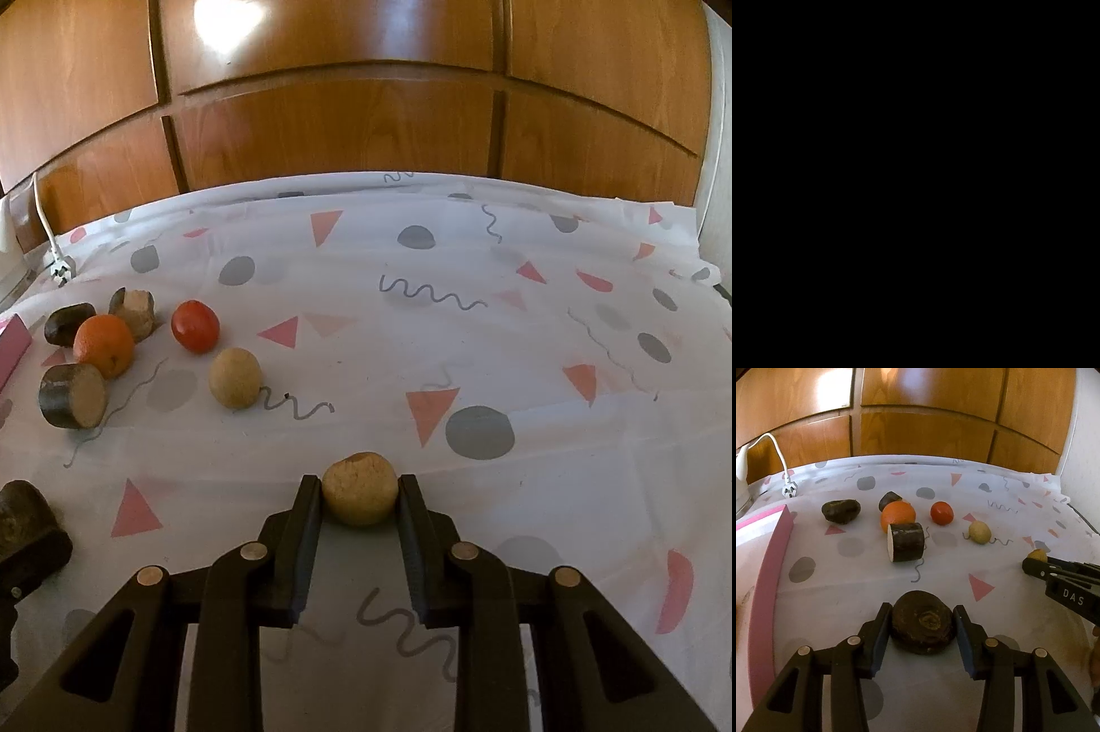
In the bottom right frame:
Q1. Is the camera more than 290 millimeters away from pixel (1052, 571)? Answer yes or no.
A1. No

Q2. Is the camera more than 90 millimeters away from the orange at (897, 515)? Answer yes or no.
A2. Yes

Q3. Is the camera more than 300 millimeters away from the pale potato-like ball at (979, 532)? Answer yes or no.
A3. No

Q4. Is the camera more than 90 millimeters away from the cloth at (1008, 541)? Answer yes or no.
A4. Yes

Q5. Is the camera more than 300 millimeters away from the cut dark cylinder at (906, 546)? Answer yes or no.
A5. No

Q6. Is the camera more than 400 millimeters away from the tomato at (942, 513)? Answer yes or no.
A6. No

